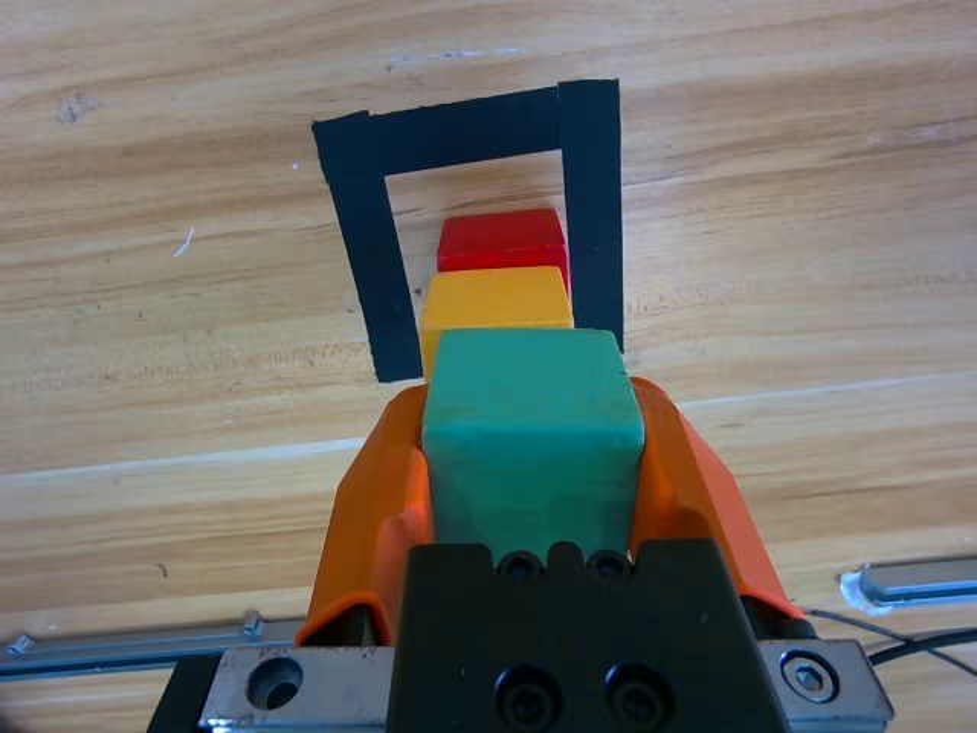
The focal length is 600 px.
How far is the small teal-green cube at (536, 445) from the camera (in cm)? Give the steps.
Real span ≈ 4.1 cm
Edges: (423, 445), (643, 445)
Span in the image = 643 − 423 = 220 px
Depth = focal length × real span ÷ span in the image = 600 × 4.1 ÷ 220 = 11.2 cm
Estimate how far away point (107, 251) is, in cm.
22.3
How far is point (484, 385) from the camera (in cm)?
11.9
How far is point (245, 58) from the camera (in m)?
0.191
